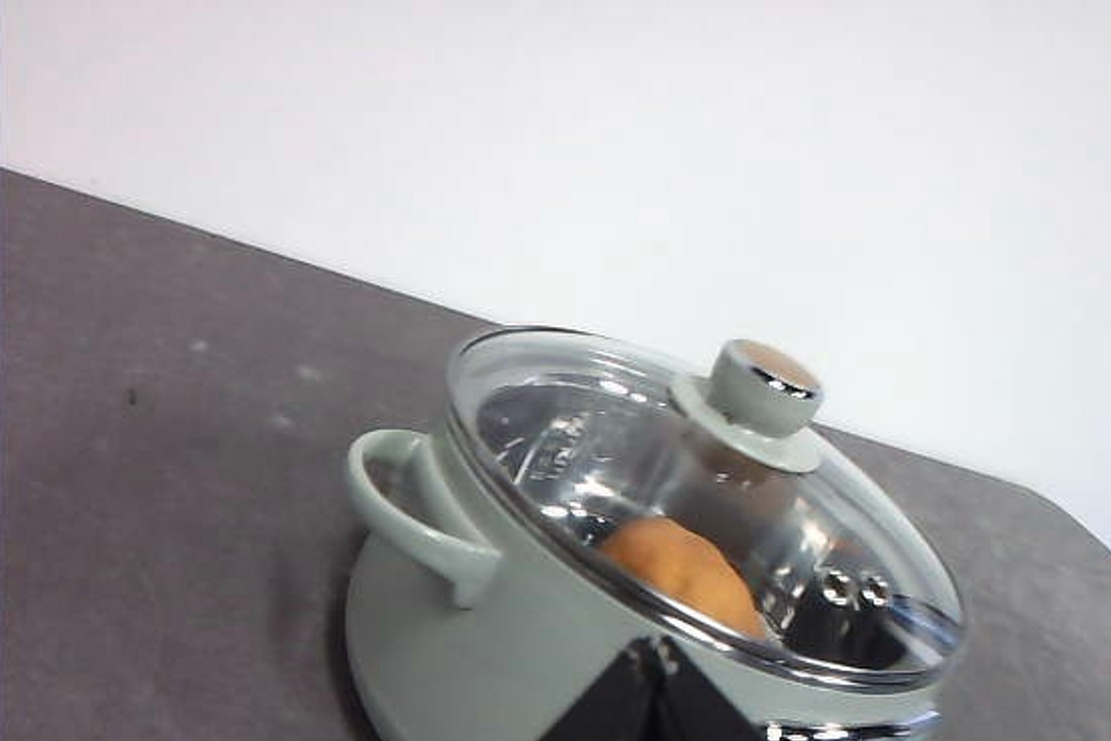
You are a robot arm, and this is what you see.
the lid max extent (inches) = 9.2
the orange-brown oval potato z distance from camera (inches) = 15.4
